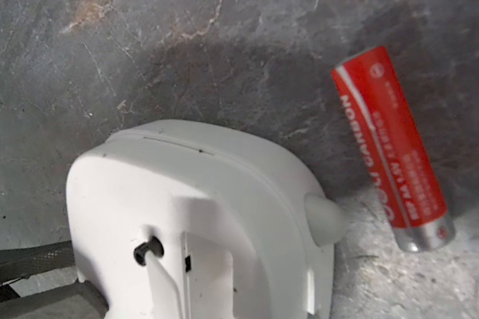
The physical length of the red battery comes to roughly 2 in.
